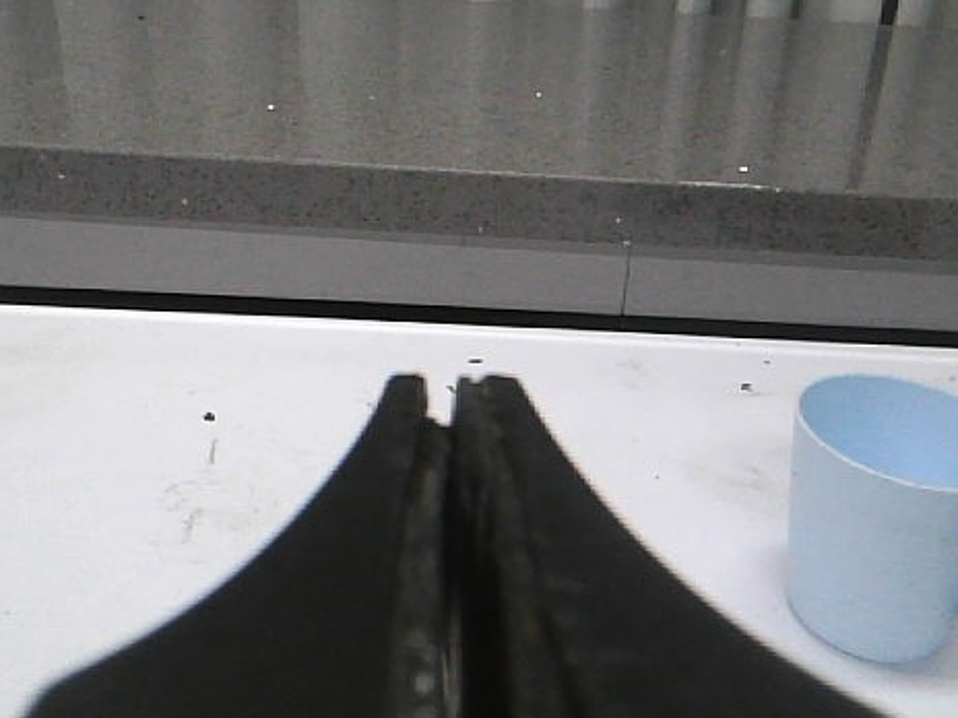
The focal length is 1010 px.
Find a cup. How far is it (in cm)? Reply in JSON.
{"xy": [897, 514], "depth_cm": 33.7}
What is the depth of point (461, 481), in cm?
11.1
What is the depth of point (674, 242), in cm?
57.9
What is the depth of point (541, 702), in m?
0.065
